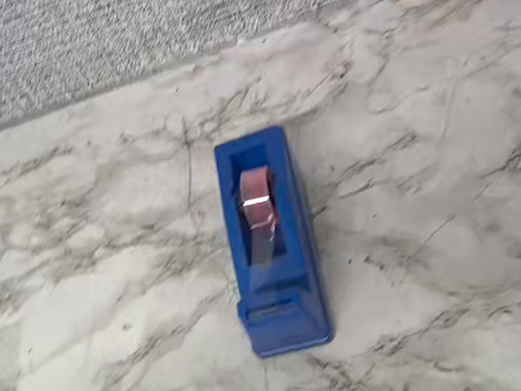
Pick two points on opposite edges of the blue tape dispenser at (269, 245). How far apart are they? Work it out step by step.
True size ≈ 15.9 cm
Endpoints: (246, 135), (291, 350)
Apparent size = √((291 − 246)² + (350 − 135)²) = 220 px
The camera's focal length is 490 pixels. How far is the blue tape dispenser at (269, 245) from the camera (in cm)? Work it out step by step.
Distance = focal length × true size ÷ apparent size = 490 × 15.9 ÷ 220 = 35.4 cm
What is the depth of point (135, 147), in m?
0.529
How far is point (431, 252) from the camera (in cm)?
37.5
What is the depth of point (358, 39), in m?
0.496
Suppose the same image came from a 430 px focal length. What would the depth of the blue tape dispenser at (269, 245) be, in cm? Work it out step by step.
Distance = focal length × true size ÷ apparent size = 430 × 15.9 ÷ 220 = 31.1 cm
